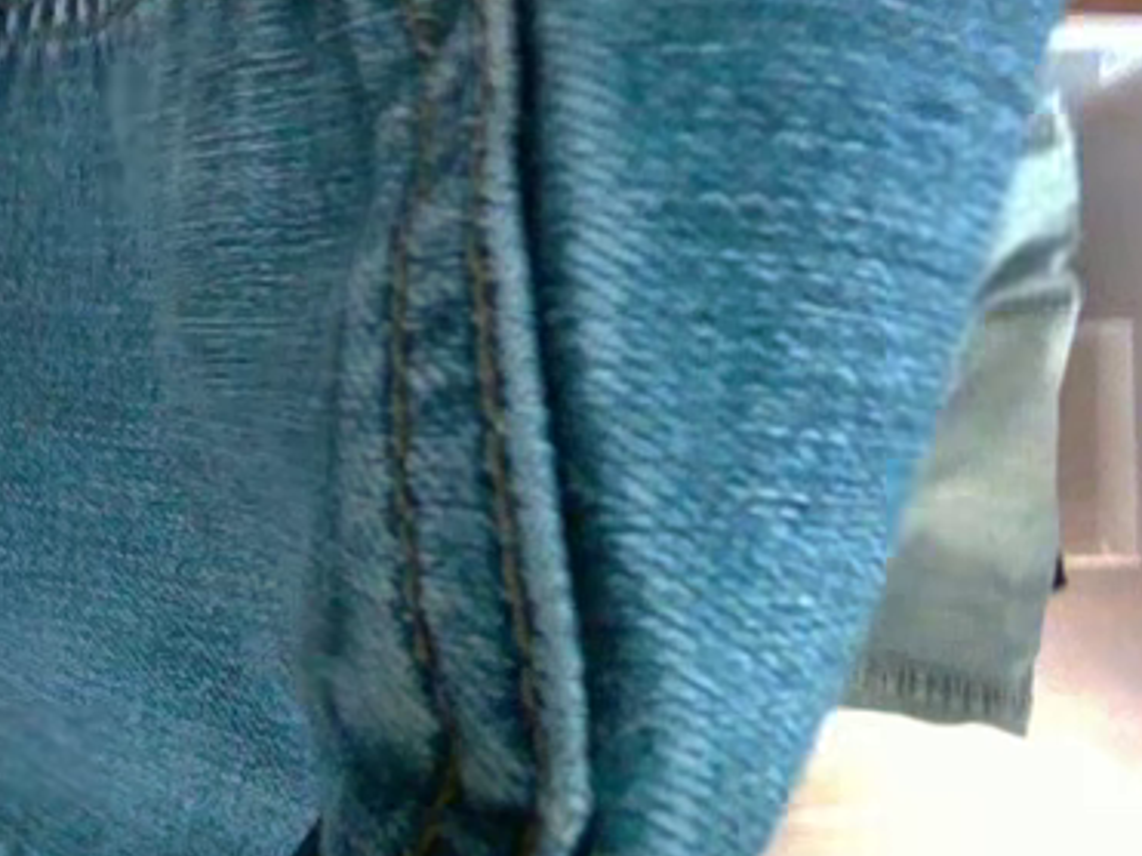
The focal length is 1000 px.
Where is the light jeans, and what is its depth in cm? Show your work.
Position in the image: (986, 503)
Endpoints: (934, 722), (1059, 100)
Size in pixels = sqrt((1059 - 934)^2 + (722 - 100)^2) = 634 px
True size ≈ 22.6 cm
Depth = focal length * true size / size in pixels = 1000 * 22.6 / 634 = 35.6 cm
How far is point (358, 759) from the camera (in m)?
0.078
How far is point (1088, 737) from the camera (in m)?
0.370
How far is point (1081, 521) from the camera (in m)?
0.371
